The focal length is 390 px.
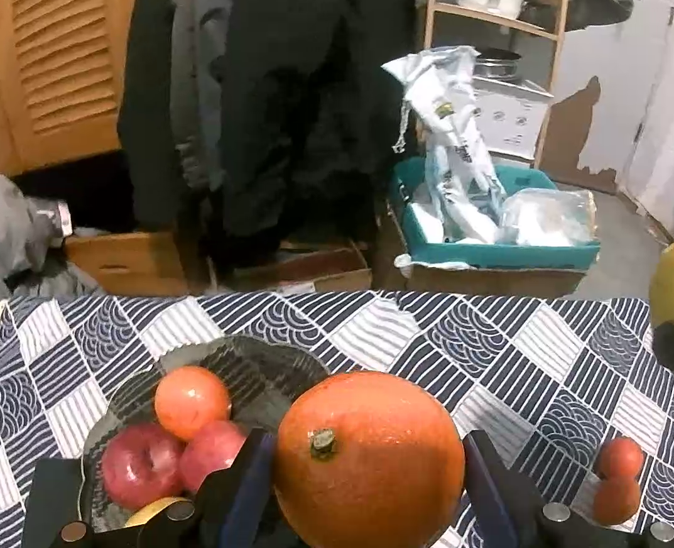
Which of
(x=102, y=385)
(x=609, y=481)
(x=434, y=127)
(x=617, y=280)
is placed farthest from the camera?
(x=617, y=280)

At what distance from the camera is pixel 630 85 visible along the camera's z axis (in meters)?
1.242

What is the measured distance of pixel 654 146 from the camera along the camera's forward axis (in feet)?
4.319

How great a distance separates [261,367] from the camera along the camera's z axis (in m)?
0.342

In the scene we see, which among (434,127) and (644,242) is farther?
(644,242)

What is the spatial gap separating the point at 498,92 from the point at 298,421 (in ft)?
2.584

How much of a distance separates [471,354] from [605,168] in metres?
1.804

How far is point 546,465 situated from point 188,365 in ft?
1.083

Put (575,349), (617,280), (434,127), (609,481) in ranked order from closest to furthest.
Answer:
(609,481) < (575,349) < (434,127) < (617,280)

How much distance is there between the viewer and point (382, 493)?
0.276 ft

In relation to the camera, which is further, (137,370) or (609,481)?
(137,370)

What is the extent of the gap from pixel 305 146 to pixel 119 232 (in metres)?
0.492

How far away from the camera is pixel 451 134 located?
1.762 ft

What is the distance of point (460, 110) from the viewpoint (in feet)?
2.006

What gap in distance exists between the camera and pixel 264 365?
0.339m

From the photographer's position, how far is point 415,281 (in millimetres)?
582

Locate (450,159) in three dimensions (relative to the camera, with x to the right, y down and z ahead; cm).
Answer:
(17.3, -18.3, 56.8)

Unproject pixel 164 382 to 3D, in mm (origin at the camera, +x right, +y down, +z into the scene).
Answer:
(-143, 84, 285)

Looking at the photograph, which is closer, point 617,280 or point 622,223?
point 617,280

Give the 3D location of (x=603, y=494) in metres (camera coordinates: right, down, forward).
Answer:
(0.227, 0.180, 0.229)

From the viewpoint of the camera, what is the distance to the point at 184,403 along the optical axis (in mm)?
276

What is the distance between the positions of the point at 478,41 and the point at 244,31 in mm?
725

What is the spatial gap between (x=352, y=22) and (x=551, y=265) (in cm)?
50.5
